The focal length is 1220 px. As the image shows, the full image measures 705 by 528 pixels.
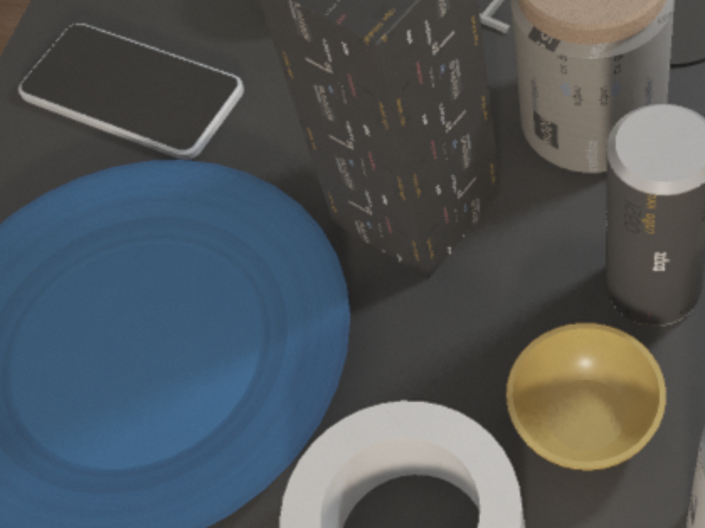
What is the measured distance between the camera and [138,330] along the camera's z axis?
71.1 cm

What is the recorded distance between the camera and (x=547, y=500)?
2.034 feet

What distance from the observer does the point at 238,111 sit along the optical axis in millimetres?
791

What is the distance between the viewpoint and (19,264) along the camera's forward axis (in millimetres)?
741

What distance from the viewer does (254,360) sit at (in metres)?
0.688

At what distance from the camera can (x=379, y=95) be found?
22.37 inches

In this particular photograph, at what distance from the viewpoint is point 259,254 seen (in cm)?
71.8
